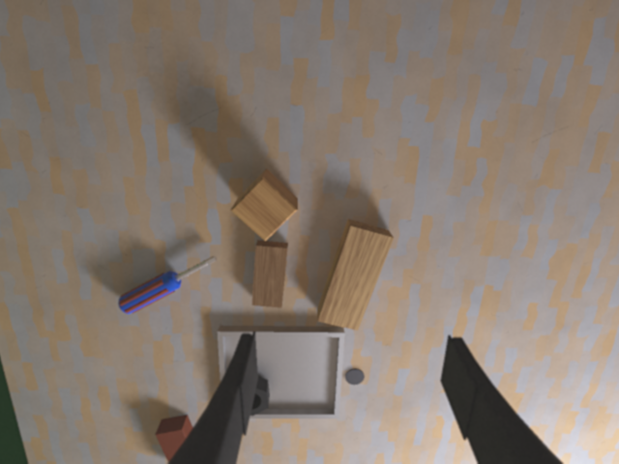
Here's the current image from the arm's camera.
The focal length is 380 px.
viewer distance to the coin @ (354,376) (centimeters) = 45.4
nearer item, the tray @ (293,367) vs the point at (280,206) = point at (280,206)
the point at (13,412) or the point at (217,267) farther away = point at (13,412)
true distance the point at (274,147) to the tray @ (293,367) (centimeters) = 25.2
